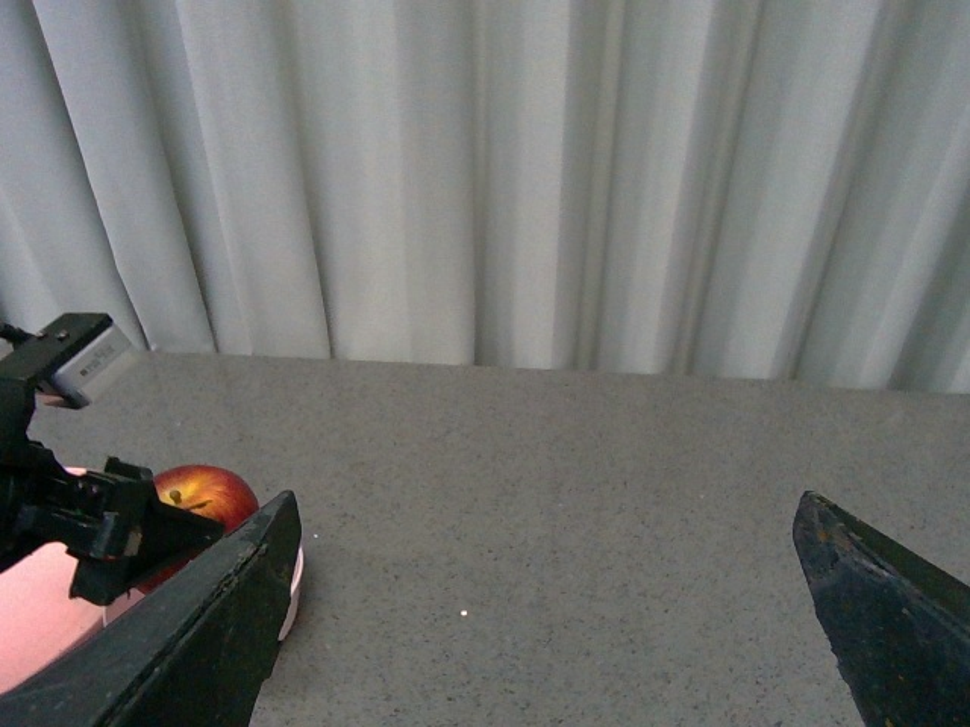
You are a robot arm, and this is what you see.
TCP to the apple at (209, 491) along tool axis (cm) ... 20.0
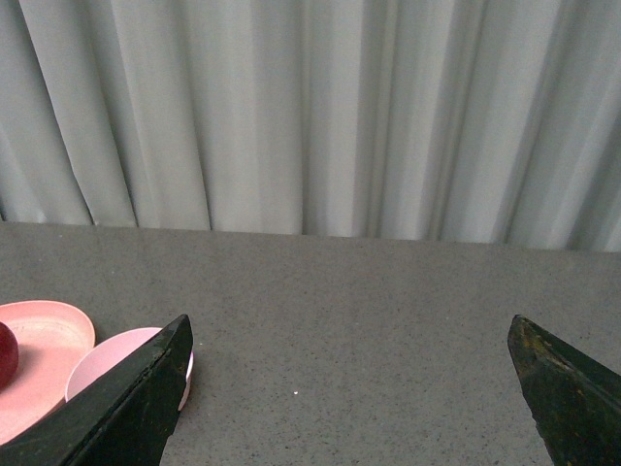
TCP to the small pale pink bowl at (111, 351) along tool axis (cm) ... 22.7
